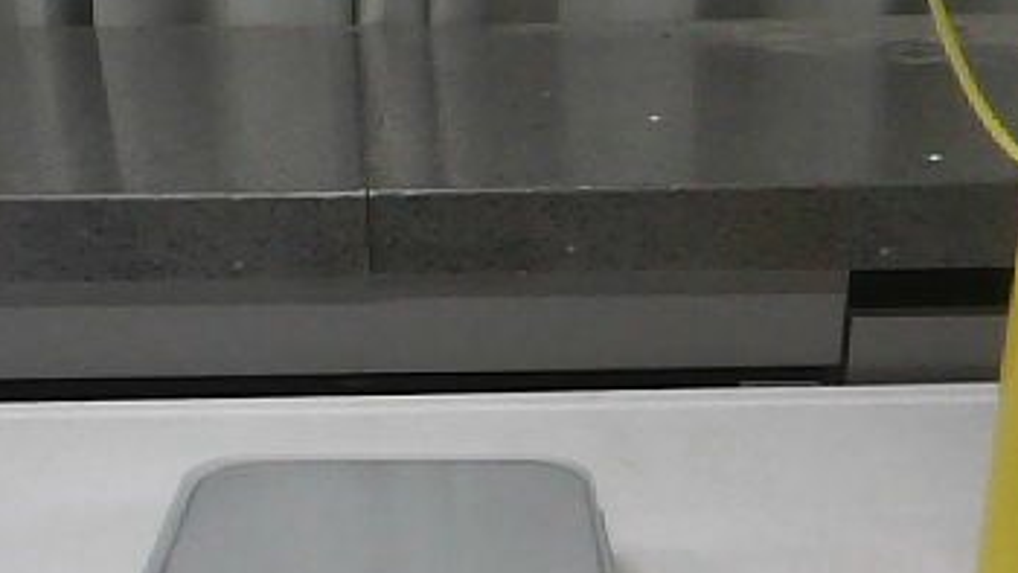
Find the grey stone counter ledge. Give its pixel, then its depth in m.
(612, 146), 1.291 m
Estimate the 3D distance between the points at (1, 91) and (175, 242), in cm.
79.6
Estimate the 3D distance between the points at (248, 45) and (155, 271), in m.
0.67
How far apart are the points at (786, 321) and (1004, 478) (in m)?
0.24
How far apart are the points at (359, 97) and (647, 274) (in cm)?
64.0
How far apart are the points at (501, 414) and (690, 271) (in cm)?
10.8
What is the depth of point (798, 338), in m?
0.67
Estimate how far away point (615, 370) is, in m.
0.67
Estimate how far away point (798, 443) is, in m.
0.60
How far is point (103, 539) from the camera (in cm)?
53.2
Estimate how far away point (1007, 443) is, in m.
0.43
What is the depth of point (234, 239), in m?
0.63
